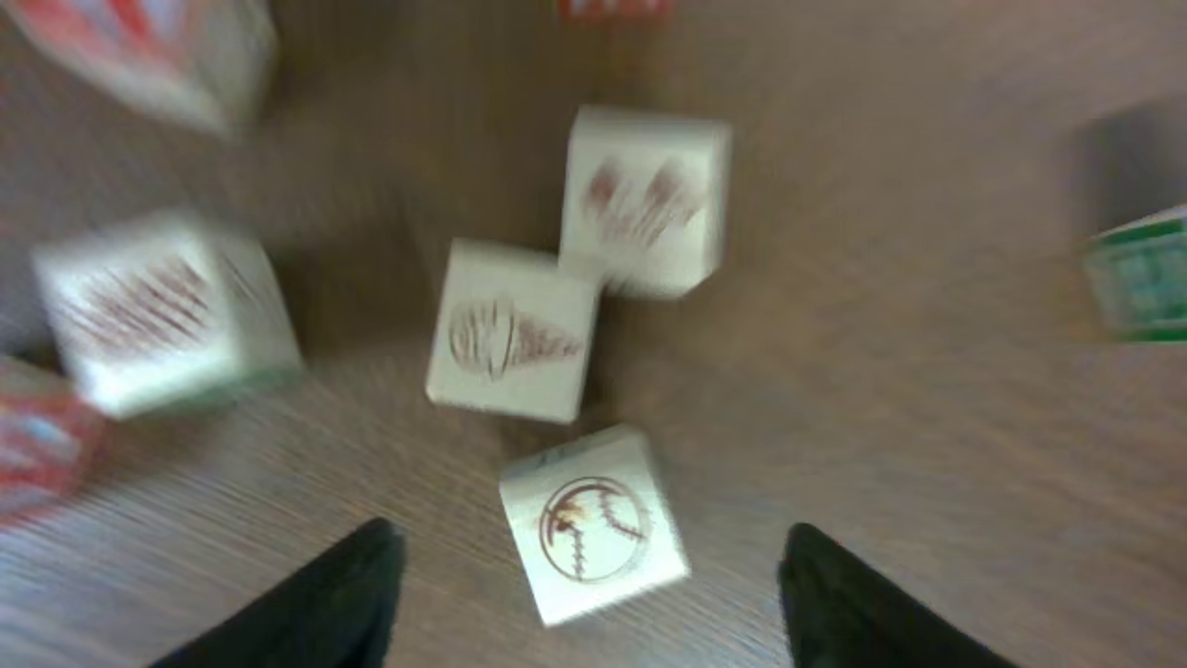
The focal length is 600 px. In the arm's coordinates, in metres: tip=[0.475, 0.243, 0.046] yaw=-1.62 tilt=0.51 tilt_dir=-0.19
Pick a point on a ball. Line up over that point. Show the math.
Ball: pixel (592, 526)
Where the gripper would land: (579, 521)
Error right in the image ≈ 0.002 m
Error up in the image ≈ -0.001 m
Image right, in the arm's axes = (cos(yaw), sin(yaw)) = (cos(-1.62), sin(-1.62)) = (-0.049, -0.999)
Image up, in the arm's axes = (-sin(yaw), cos(yaw)) = (0.999, -0.049)
Move = error right × image right + error up × image up = 0.002 × (-0.049, -0.999) + (-0.001) × (0.999, -0.049) = (-0.001, -0.002) m
New position = tip + move = (0.475, 0.243) + (-0.001, -0.002) = (0.474, 0.241) m
Length of the move = √((-0.001)² + (-0.002)²) = 0.002 m
Lined up before the move (within 0.02 m)? 0.002 < 0.02, so yes
